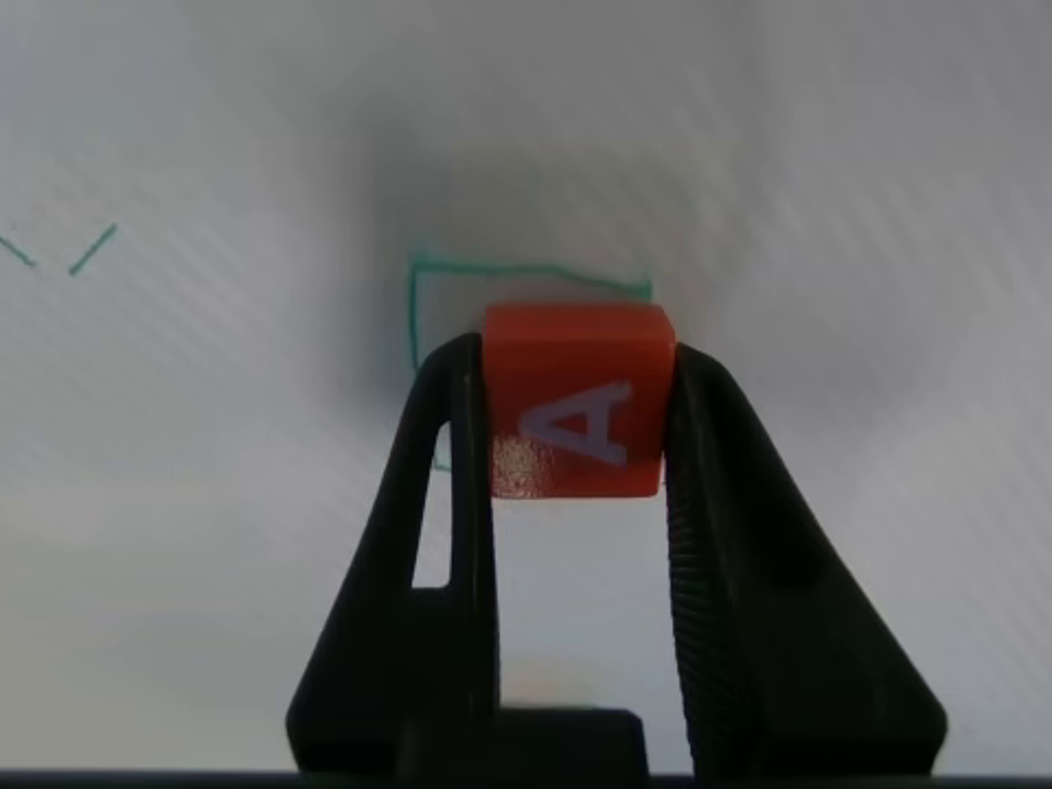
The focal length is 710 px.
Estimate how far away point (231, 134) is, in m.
0.106
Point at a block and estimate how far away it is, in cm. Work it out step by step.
Location: (577, 406)
Opposite edges: (579, 303), (579, 496)
Size in pixels = 496 - 303 = 193 px
Real size ~ 3.2 cm
Depth = focal length * real size / size in pixels = 710 * 3.2 / 193 = 11.8 cm
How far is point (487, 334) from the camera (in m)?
0.107
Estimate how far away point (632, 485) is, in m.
0.117
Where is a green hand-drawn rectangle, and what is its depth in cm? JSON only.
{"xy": [424, 286], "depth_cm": 11.8}
